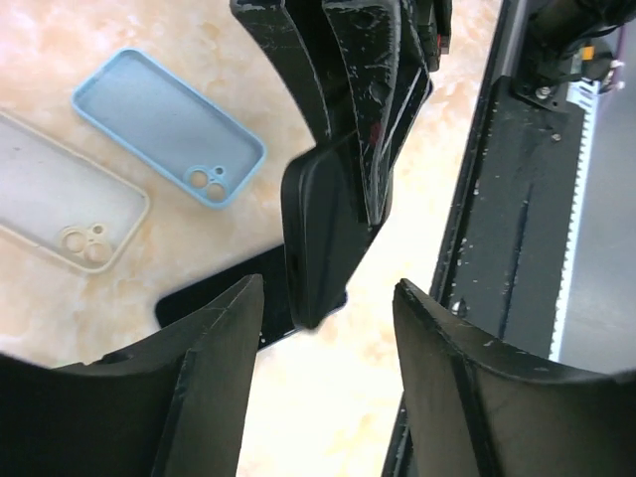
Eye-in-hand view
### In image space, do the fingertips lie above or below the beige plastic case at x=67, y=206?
below

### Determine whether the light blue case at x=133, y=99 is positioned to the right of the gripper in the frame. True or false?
false

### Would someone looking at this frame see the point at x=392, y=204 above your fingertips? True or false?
true

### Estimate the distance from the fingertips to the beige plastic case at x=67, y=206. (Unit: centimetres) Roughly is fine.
26

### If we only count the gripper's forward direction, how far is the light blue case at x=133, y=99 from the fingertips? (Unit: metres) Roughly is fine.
0.22

